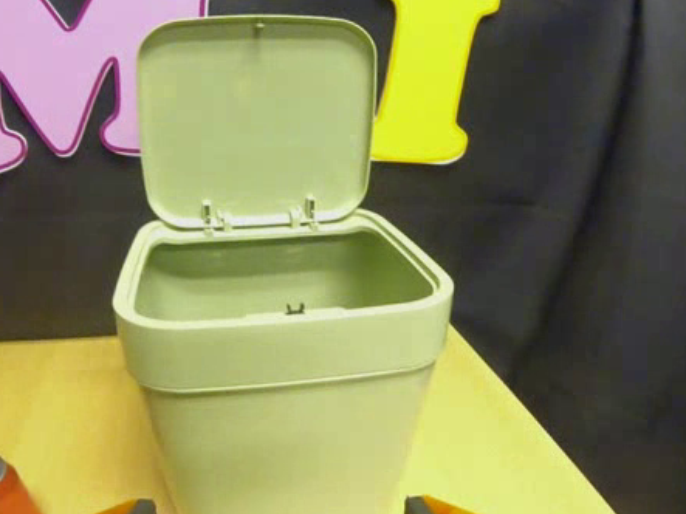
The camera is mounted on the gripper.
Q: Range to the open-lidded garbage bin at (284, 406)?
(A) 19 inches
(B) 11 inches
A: B
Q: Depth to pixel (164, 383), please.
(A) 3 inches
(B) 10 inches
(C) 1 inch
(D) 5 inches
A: B
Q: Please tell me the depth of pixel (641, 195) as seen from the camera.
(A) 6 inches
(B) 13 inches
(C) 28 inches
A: C
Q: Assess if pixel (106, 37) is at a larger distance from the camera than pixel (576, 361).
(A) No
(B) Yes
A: A
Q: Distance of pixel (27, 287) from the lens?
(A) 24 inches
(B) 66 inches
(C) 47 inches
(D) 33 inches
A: A
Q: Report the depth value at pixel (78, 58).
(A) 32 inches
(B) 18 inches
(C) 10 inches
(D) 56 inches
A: B
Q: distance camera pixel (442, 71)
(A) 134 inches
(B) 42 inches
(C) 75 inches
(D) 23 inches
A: D
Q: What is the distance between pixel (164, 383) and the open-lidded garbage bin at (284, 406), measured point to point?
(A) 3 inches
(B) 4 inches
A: A
